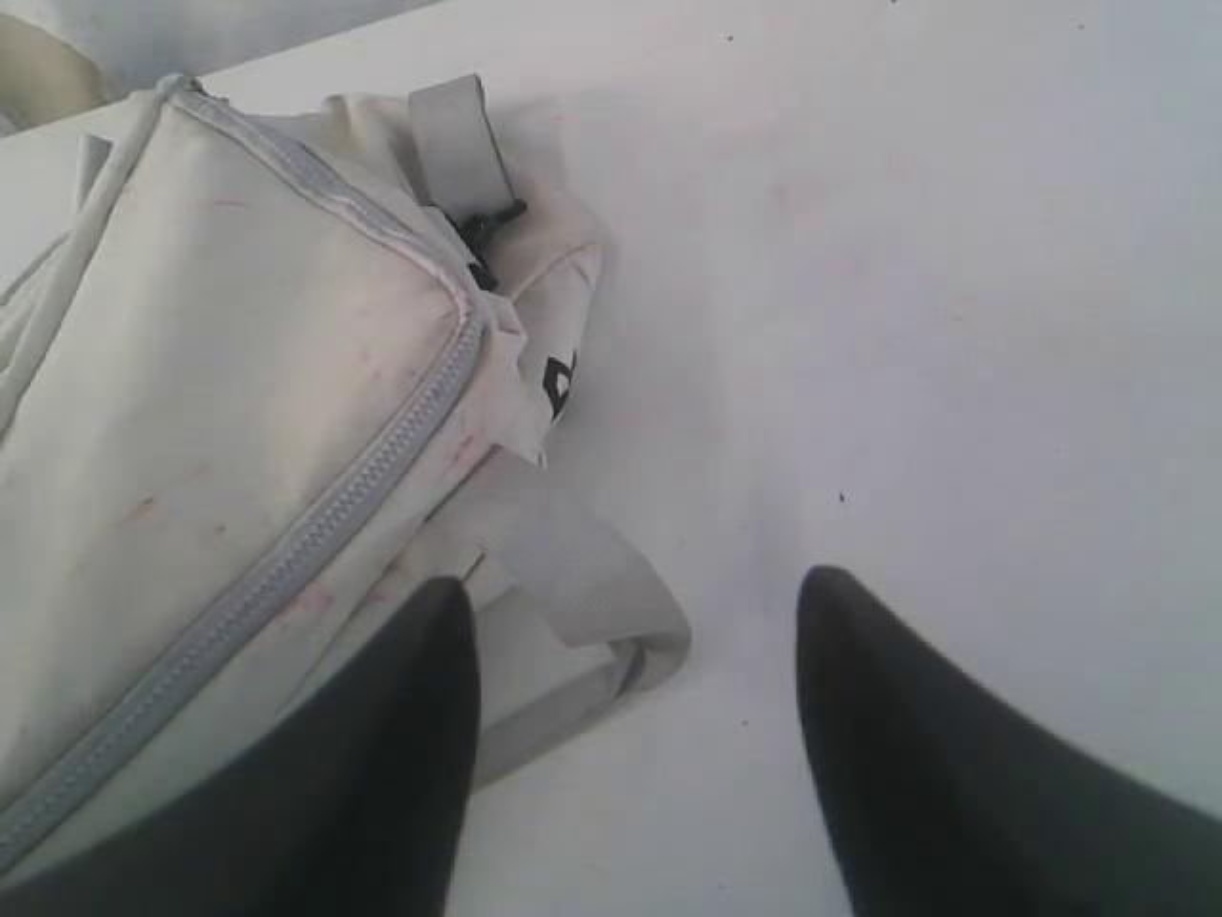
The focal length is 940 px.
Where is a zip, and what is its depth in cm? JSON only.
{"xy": [354, 497], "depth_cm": 29.5}
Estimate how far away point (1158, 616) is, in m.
0.312
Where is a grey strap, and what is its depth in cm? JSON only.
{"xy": [464, 176], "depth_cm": 44.3}
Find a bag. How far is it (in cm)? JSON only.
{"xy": [277, 419], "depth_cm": 31.4}
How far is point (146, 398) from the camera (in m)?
0.318
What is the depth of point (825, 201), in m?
0.435
